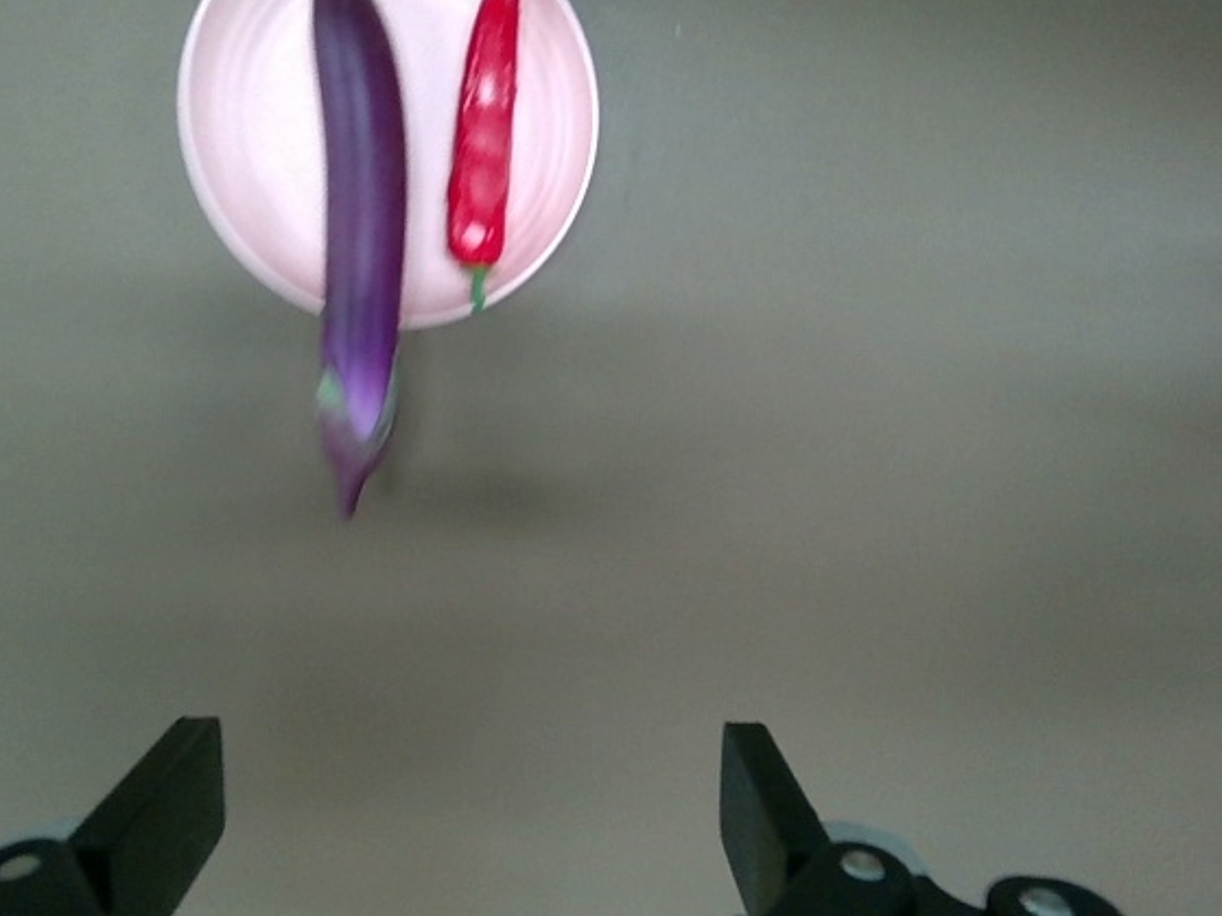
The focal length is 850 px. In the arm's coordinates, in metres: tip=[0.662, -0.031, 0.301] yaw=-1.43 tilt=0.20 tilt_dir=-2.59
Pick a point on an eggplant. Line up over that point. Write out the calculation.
Eggplant: pixel (361, 193)
Going straight down, the gripper lands at: (463, 384)
Gap right in the picture ≈ -0.042 m
Gap up in the picture ≈ 0.101 m
Picture right, in the arm's axes = (cos(yaw), sin(yaw)) = (cos(-1.43), sin(-1.43)) = (0.140, -0.990)
Picture up, in the arm's axes = (-sin(yaw), cos(yaw)) = (0.990, 0.140)
Move = gap right × picture right + gap up × picture up = -0.042 × (0.140, -0.990) + 0.101 × (0.990, 0.140) = (0.094, 0.056) m
New position = tip + move = (0.662, -0.031) + (0.094, 0.056) = (0.756, 0.025) m
Length of the move = √(0.094² + 0.056²) = 0.109 m
Lined up to begin with (within 0.02 m)? 0.109 ≥ 0.02, so no
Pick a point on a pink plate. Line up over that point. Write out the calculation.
Pink plate: pixel (252, 125)
Going straight down, the gripper lands at: (463, 384)
Gap right in the picture ≈ -0.098 m
Gap up in the picture ≈ 0.134 m
Picture right, in the arm's axes = (cos(yaw), sin(yaw)) = (cos(-1.43), sin(-1.43)) = (0.140, -0.990)
Picture up, in the arm's axes = (-sin(yaw), cos(yaw)) = (0.990, 0.140)
Move = gap right × picture right + gap up × picture up = -0.098 × (0.140, -0.990) + 0.134 × (0.990, 0.140) = (0.119, 0.116) m
New position = tip + move = (0.662, -0.031) + (0.119, 0.116) = (0.781, 0.085) m
Length of the move = √(0.119² + 0.116²) = 0.166 m
Lined up to begin with (within 0.02 m)? 0.166 ≥ 0.02, so no
